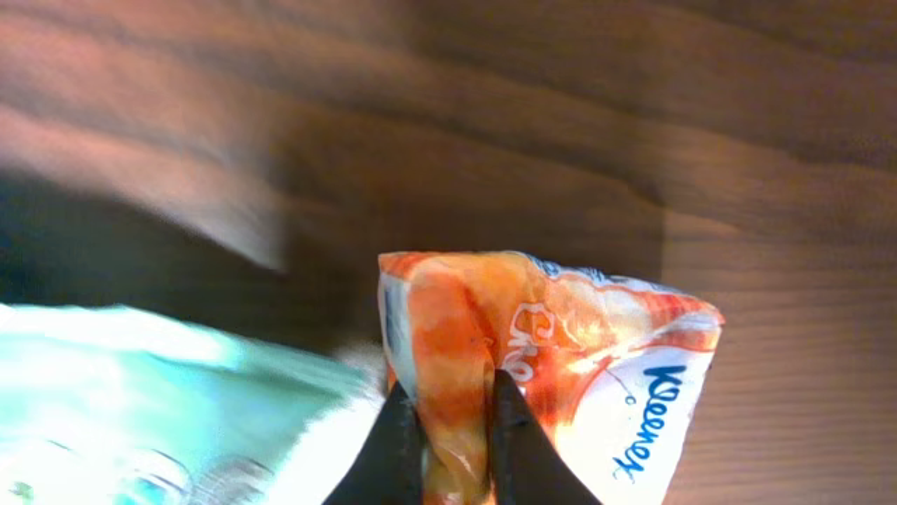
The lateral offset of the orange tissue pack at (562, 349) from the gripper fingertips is 2.4cm right.
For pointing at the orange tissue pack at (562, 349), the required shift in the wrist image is up.
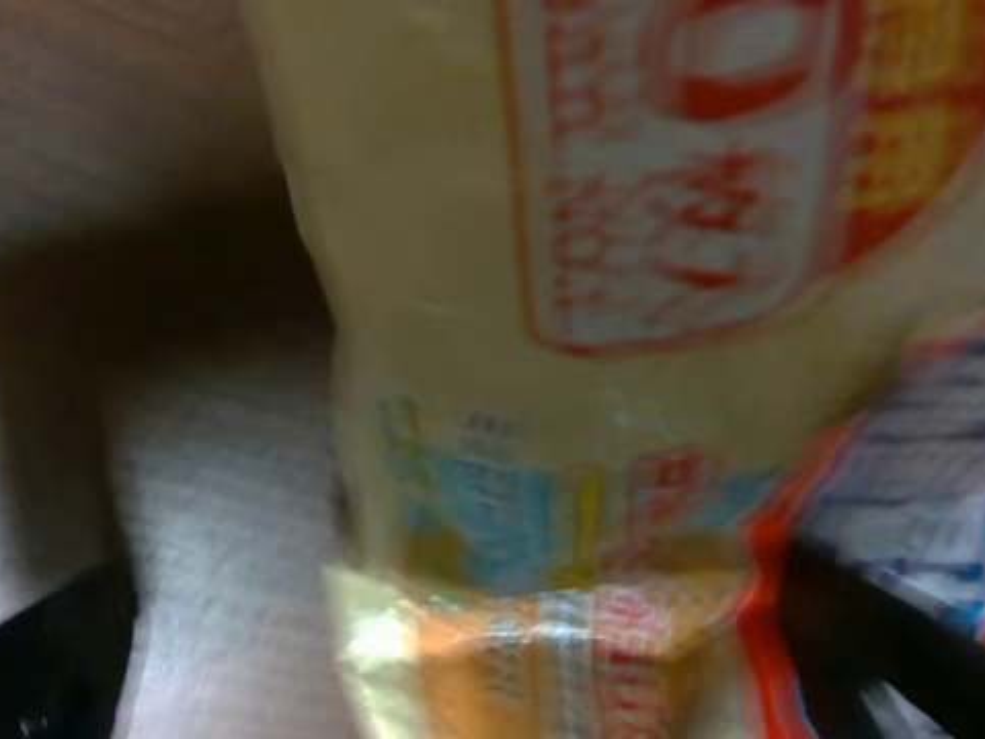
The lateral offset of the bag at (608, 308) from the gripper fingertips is 2.2cm right.
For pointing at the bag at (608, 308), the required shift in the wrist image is up.
